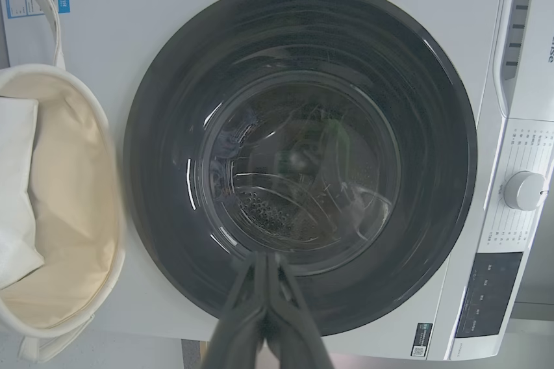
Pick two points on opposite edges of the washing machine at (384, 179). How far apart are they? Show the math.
Actual size ≈ 61.6 cm
Edge pixels: (123, 179), (549, 179)
Apparent size = 549 - 123 = 426 px
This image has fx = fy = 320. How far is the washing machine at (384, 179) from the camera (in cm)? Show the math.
Distance = focal length × actual size / apparent size = 320 × 61.6 / 426 = 46.3 cm
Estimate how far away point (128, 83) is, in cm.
46.3
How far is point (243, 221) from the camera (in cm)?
53.3
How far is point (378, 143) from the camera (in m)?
0.466
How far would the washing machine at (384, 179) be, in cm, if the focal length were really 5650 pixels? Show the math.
Distance = focal length × actual size / apparent size = 5650 × 61.6 / 426 = 817.0 cm
